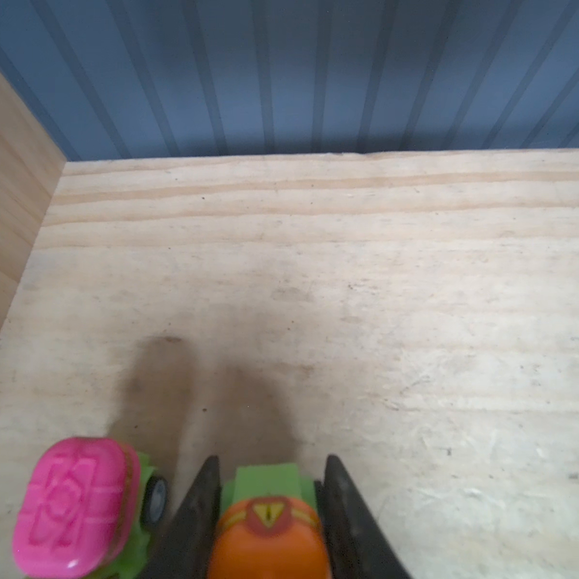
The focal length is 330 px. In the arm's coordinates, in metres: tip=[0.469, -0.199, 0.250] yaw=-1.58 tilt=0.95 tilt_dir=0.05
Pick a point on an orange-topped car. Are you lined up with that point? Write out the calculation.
Orange-topped car: at (267, 531)
Going straight down, the gripper lands at: (269, 477)
Offset right in the image ~ 0.001 m
Offset up in the image ~ -0.009 m
Image right, in the arm's axes = (cos(yaw), sin(yaw)) = (cos(-1.58), sin(-1.58)) = (-0.009, -1.000)
Image up, in the arm's axes = (-sin(yaw), cos(yaw)) = (1.000, -0.009)
Move = offset right * image right + offset up * image up = 0.001 * (-0.009, -1.000) + (-0.009) * (1.000, -0.009) = (-0.009, -0.001) m
Goal = tip + move = (0.469, -0.199) + (-0.009, -0.001) = (0.460, -0.200) m
Distance to move = sqrt((-0.009)**2 + (-0.001)**2) = 0.009 m
Lined up (within 0.02 m)? 0.009 < 0.02, so yes
